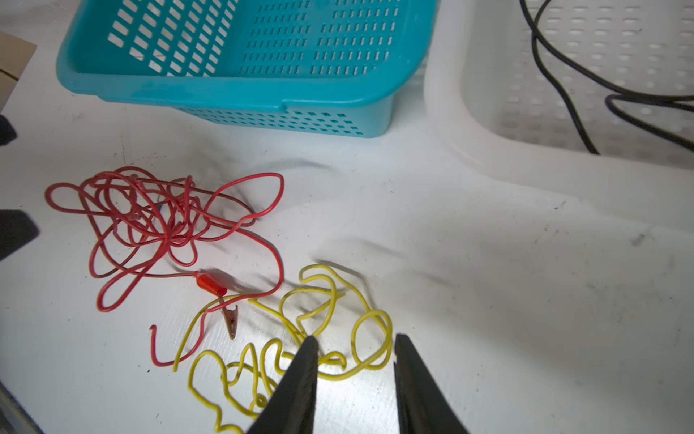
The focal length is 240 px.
Query: Give the straight-line distance between the white perforated plastic basket at 450,124 and the tool tip.
(A) 5.8 centimeters
(B) 8.9 centimeters
Result: (B) 8.9 centimeters
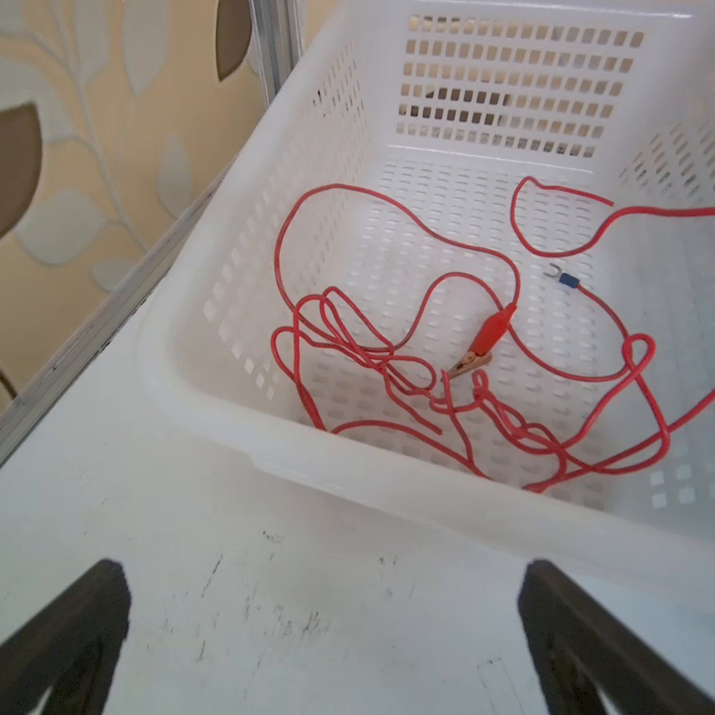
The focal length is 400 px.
Query: Give the straight-line distance between the alligator clip at 488,337 and the tool tip.
(A) 19.9 centimeters
(B) 34.8 centimeters
Result: (A) 19.9 centimeters
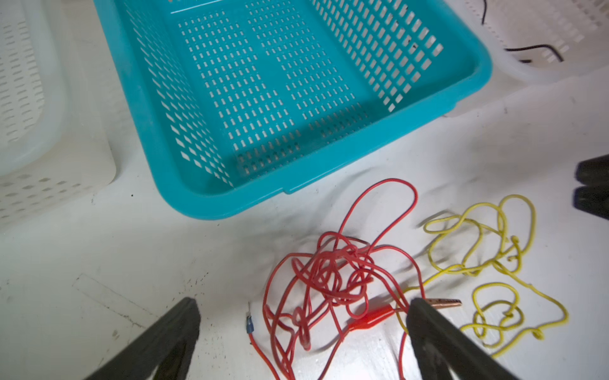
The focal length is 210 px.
Query: Give the straight-line distance between the perforated teal plastic basket at 231,203 and the tool tip.
(A) 2.2 centimeters
(B) 6.3 centimeters
(C) 3.7 centimeters
(D) 1.3 centimeters
Result: (B) 6.3 centimeters
